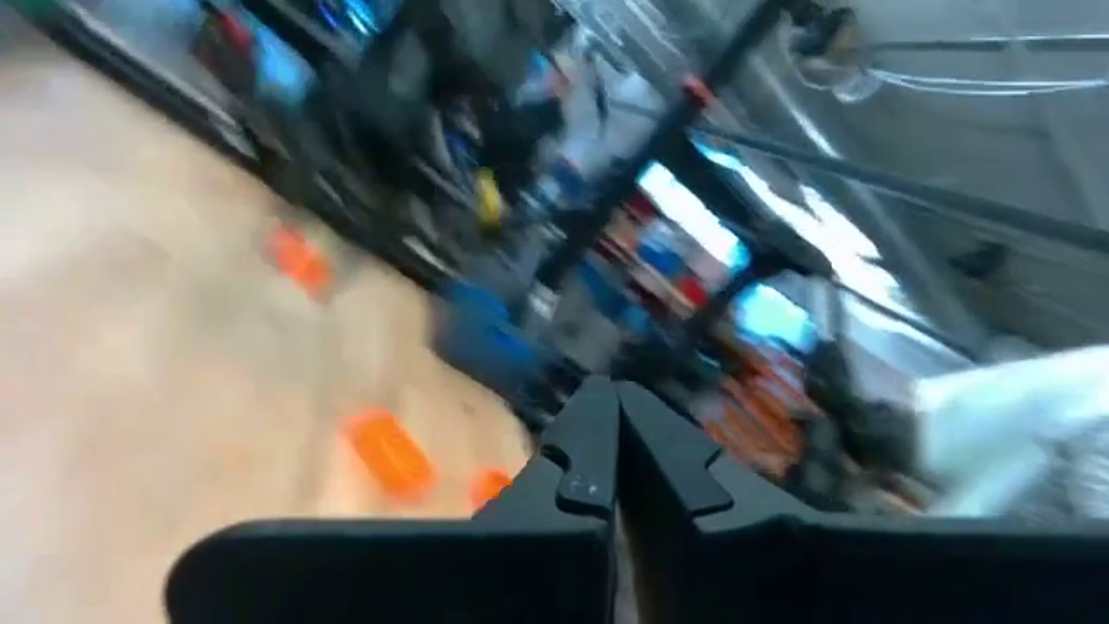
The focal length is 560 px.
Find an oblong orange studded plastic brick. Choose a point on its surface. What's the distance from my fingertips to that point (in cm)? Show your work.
Where the fingertips would meet: pixel (611, 416), depth ~ 11.0 cm
Oblong orange studded plastic brick: pixel (390, 453), depth ~ 40.3 cm
Ahead = object depth - fingertip depth = 40.3 - 11.0 = 29.3 cm
Right of the fingertips ~ -13.2 cm
Down from the fingertips ~ 7.8 cm
Distance = sqrt(ahead**2 + right**2 + down**2) = sqrt(29.3**2 + (-13.2)**2 + 7.8**2) = 33.1 cm
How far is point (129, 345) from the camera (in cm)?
33.4
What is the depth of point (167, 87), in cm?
67.3
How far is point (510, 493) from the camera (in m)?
0.064
